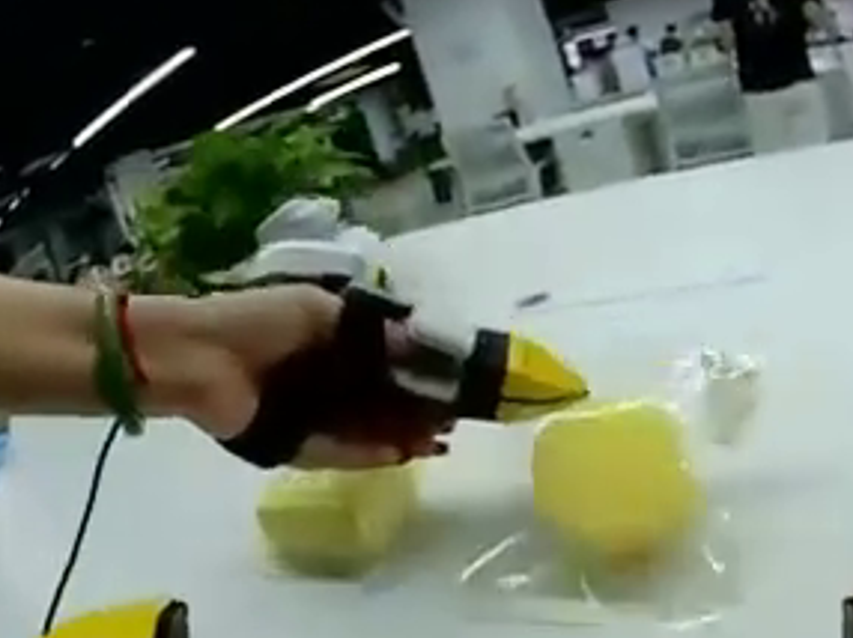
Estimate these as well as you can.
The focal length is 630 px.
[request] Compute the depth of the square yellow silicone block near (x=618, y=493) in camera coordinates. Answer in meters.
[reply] roughly 0.278 m
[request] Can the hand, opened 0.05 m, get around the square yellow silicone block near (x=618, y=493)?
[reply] nope
